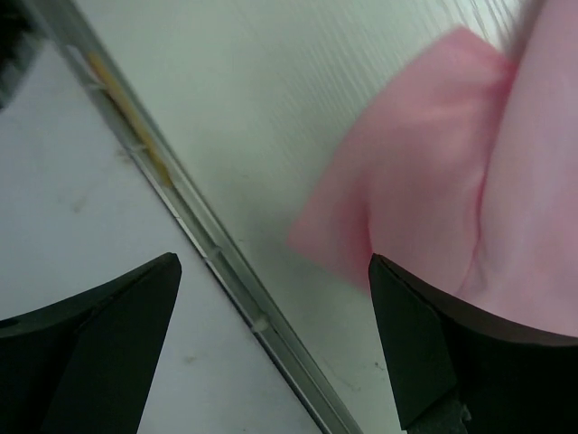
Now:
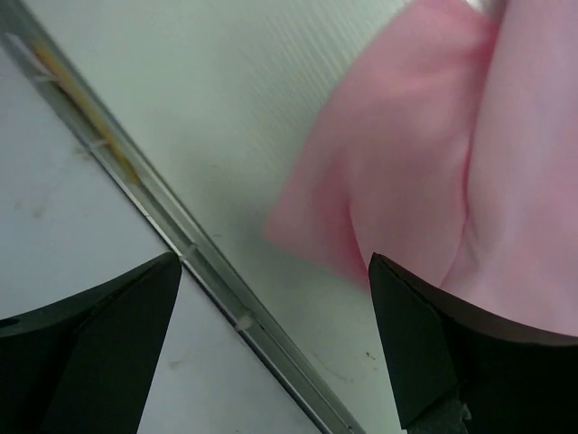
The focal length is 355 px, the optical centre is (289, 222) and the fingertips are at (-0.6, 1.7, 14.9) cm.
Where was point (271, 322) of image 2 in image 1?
[284, 326]
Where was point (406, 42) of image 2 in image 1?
[431, 75]
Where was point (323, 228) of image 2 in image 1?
[342, 239]
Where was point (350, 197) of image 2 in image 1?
[370, 211]
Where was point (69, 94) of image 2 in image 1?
[117, 102]
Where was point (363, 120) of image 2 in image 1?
[386, 144]
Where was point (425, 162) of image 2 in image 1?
[441, 186]
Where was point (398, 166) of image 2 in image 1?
[416, 188]
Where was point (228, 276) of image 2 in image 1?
[248, 279]
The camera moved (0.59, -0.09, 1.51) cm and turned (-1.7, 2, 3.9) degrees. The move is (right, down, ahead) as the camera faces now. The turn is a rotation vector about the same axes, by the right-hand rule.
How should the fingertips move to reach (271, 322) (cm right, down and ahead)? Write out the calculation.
In image 1: (284, 326)
Lens distortion: small
With the camera's turn undone = (284, 326) rotated by (1.7, -2, -3.9) degrees = (278, 315)
Disparity in x = 278 - 271 = 7 px, too small to triangulate
Depth ≈ 24.9 cm
Right of the camera = (x - centre x) * depth / focal length = (271 - 289) * 24.9 / 355 = -1.3 cm
Down from the camera = (y - centre y) * depth / focal length = (322 - 222) * 24.9 / 355 = 7.0 cm
From the fingertips = (right, down, depth) - fingertips = (-1.3, 7.0, 24.9) - (-0.6, 1.7, 14.9) = (-0.7, 5.3, 10.0) cm
If I closed now, would that point be between the fingertips? no
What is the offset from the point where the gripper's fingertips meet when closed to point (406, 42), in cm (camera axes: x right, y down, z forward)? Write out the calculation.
In image 1: (431, 75)
Lens distortion: small
With the camera's turn undone = (431, 75) rotated by (1.7, -2, -3.9) degrees = (408, 56)
Disparity in y = 56 - 42 = 14 px
Pixels from centre = 56 - 222 = -166 px
Depth = (focal length * move down - pixels from centre * move ahead) / disparity = (355 * (-0.09) - (-166) * 1.51) / 14 = (-31.95 - (-250.66)) / 14 = 218.71 / 14 = 15.6 cm
Right of the camera = (x - centre x) * depth / focal length = (406 - 289) * 15.6 / 355 = 5.1 cm
Down from the camera = (y - centre y) * depth / focal length = (42 - 222) * 15.6 / 355 = -7.9 cm
From the fingertips = (right, down, depth) - fingertips = (5.1, -7.9, 15.6) - (-0.6, 1.7, 14.9) = (5.7, -9.6, 0.7) cm
If I closed now, would that point be between the fingertips? no
